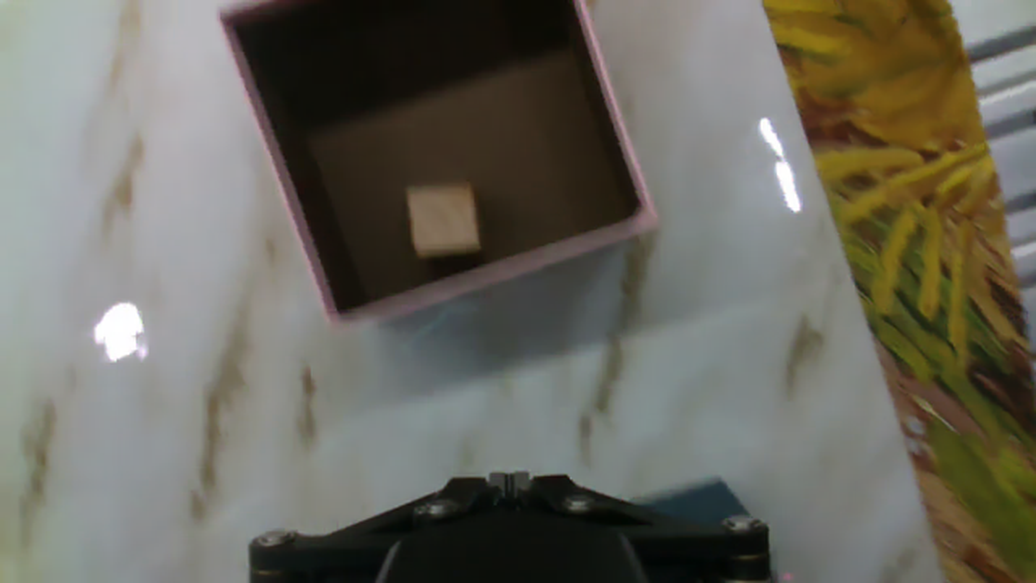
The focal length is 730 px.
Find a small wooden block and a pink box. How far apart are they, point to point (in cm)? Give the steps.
Small wooden block: pixel (444, 219), depth: about 34.0 cm
Pink box: pixel (415, 91), depth: about 36.6 cm
Difference across the image: about 6.8 cm
Depth difference = 36.6 - 34.0 = 2.6 cm
Distance = sqrt(difference across the image^2 + depth difference^2) = sqrt(6.8^2 + 2.6^2) = 7.3 cm
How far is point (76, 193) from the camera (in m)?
0.37
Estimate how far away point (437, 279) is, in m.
0.37
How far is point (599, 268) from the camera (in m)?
0.37
